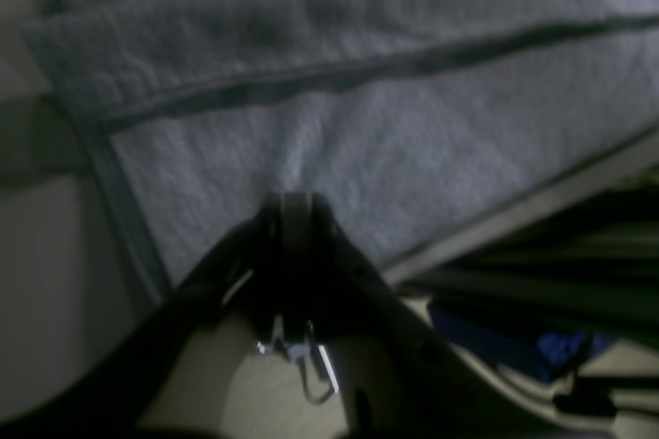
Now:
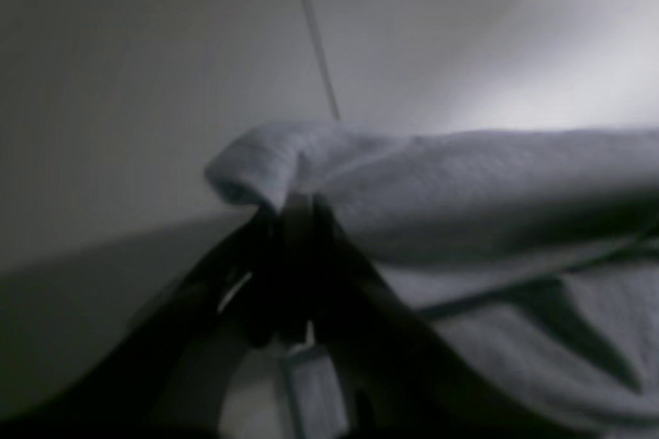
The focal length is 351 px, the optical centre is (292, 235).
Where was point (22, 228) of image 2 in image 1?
out of view
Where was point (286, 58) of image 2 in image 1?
out of view
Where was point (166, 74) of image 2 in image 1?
out of view
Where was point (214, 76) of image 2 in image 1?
out of view
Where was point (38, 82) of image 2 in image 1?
out of view
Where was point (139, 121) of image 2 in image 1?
out of view
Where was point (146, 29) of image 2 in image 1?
out of view
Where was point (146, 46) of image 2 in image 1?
out of view
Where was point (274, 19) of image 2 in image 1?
out of view
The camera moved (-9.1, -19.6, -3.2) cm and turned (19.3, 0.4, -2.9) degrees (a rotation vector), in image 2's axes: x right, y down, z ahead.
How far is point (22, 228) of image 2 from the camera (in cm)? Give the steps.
Match in image 1: out of view, so can't triangulate
Estimated depth ≈ 13.7 cm
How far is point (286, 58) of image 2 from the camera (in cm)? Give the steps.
Match in image 1: out of view, so can't triangulate
Estimated depth ≈ 19.2 cm
